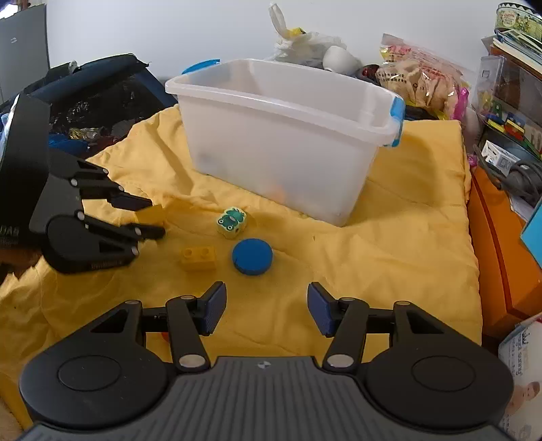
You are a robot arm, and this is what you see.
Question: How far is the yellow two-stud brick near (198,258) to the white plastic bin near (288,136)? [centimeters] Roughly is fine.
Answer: approx 14 centimetres

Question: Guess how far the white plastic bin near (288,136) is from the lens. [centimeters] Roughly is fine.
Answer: I'd estimate 23 centimetres.

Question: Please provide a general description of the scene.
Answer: A table covered with a yellow cloth holds a large white bin and several small, colourful objects. A black robotic hand with pale fingertips reaches in from the left, while dark gripper fingers occupy the foreground. Bags and assorted items are visible in the background and along the right side.

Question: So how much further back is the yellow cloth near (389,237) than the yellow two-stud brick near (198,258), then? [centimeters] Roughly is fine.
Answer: 6 centimetres, approximately.

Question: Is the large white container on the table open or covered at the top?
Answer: Open at the top

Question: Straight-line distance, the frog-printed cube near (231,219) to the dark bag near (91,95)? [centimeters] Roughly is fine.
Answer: About 52 centimetres, straight-line.

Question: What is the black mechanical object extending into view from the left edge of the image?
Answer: A robotic hand

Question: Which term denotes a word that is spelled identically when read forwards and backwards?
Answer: A palindrome

